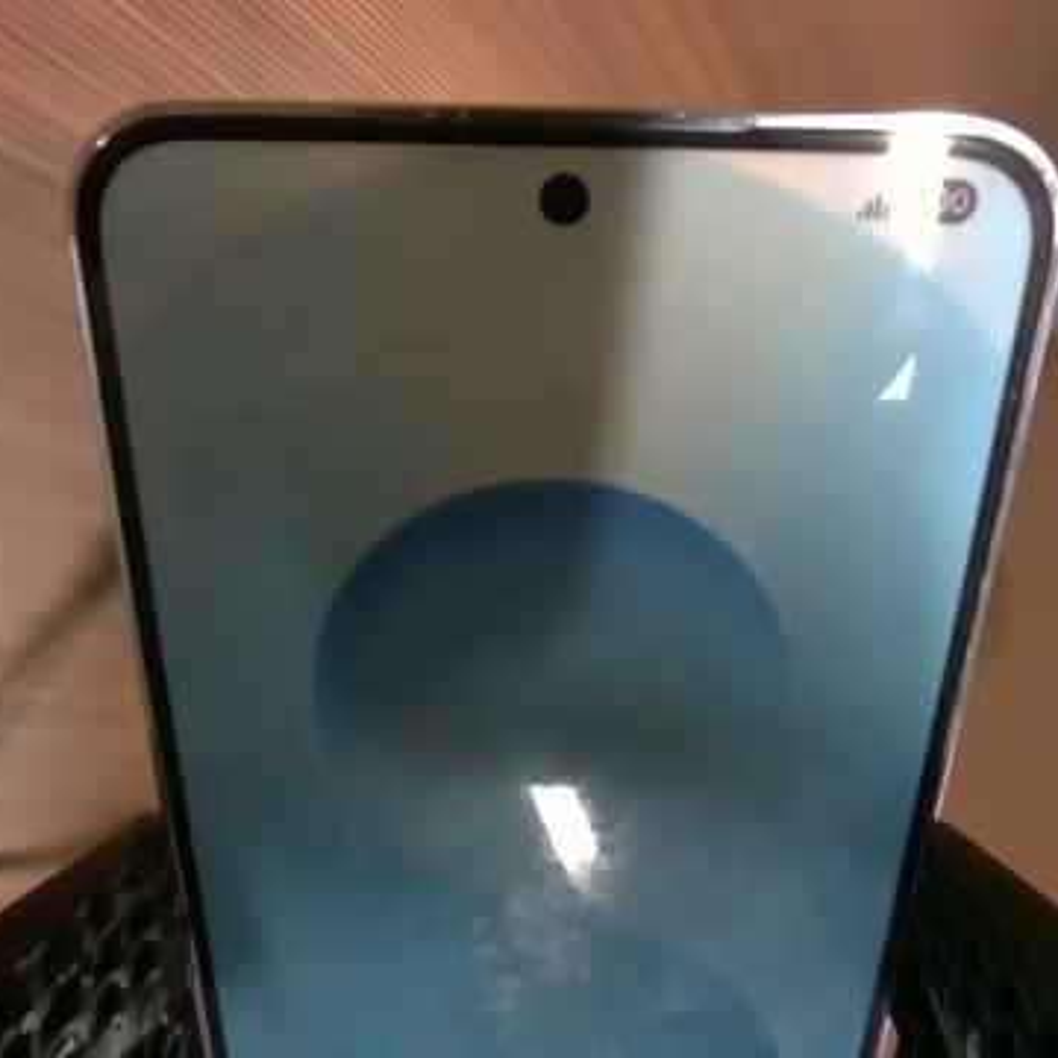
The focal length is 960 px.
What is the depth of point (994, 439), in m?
0.075
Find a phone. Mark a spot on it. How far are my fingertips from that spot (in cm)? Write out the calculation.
Where the fingertips would meet: at (536, 869), depth ≈ 9.5 cm
Phone: at (565, 377), depth ≈ 7.4 cm
Ahead = object depth − fingertip depth = 7.4 − 9.5 = -2.1 cm
Right of the fingertips ≈ 0.2 cm
Down from the fingertips ≈ -4.6 cm
Distance = √(ahead² + right² + down²) = √((-2.1)² + 0.2² + (-4.6)²) = 5.1 cm
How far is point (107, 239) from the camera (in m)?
0.071
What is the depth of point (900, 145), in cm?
6.8
